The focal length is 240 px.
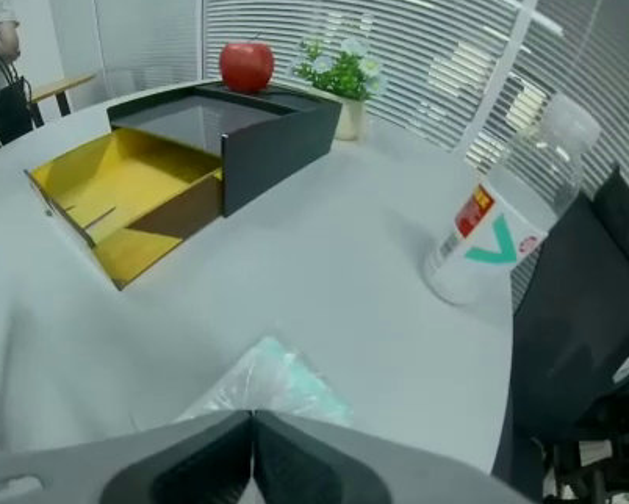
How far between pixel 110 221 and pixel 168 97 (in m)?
0.22

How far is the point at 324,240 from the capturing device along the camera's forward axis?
23.3 cm

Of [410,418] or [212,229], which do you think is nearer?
[410,418]

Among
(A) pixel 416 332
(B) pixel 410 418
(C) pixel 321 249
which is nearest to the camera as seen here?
(B) pixel 410 418

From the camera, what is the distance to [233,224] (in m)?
0.22

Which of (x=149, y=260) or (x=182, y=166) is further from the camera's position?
(x=182, y=166)

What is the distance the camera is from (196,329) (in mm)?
137

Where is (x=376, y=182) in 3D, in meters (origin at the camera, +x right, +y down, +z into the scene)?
(0.093, -0.103, 0.360)

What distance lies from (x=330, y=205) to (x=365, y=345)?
166mm

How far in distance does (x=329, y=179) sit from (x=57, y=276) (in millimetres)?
328

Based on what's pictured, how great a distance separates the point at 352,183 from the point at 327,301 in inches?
8.10

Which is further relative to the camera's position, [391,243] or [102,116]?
[102,116]

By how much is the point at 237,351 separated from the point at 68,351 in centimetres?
12.1

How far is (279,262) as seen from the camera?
0.650 feet

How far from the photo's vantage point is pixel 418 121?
0.73 meters

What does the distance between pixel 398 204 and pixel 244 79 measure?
0.878ft

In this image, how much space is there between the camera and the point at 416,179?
0.42 m

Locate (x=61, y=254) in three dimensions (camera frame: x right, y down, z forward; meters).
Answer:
(-0.223, -0.009, 0.138)

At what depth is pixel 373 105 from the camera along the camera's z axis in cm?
76.3

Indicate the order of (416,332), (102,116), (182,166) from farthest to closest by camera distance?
(102,116) → (182,166) → (416,332)

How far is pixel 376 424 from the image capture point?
12.7cm

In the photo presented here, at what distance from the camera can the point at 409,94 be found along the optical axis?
2.296 ft

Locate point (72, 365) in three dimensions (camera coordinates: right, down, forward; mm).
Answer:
(-152, 69, 89)
